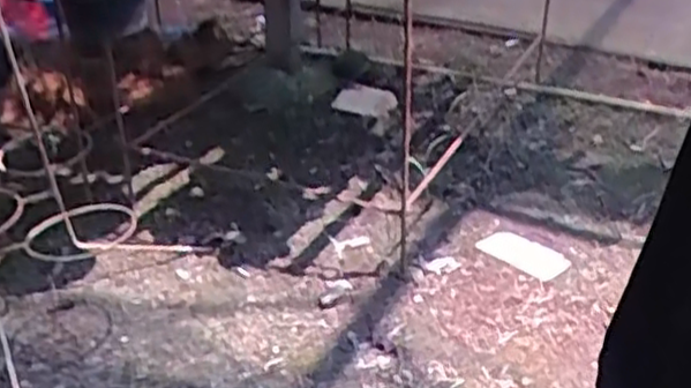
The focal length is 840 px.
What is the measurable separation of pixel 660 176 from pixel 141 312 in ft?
3.38

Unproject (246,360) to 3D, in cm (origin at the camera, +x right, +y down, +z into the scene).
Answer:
(-13.6, 22.9, 115.0)

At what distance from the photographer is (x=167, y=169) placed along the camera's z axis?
1.62 meters

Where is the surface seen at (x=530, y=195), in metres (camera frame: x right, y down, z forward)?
(0.356, 0.003, 1.601)

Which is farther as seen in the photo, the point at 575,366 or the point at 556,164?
the point at 556,164

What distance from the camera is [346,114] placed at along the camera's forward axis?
1969 mm

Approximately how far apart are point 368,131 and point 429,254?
0.59 metres

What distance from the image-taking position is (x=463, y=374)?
1.10 meters

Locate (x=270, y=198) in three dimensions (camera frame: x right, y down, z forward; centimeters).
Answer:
(-13.6, 0.8, 153.3)

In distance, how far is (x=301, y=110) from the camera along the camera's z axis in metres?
2.01

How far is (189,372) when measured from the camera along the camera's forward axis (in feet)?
3.69

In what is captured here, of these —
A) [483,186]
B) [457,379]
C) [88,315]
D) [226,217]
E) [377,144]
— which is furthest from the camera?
[377,144]

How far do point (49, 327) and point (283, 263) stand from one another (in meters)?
0.36

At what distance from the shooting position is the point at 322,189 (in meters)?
1.58

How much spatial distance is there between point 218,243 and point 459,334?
463mm

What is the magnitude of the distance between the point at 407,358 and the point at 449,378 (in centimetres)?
7.1

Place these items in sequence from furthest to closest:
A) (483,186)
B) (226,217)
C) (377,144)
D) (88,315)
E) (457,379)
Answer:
1. (377,144)
2. (483,186)
3. (226,217)
4. (88,315)
5. (457,379)

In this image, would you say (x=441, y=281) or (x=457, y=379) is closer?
(x=457, y=379)

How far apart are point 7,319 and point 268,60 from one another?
130.0 cm

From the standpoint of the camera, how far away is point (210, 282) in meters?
1.33

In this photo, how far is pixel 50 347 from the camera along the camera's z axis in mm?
1186

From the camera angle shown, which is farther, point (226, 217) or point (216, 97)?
point (216, 97)

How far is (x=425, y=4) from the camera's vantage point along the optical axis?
2.65m
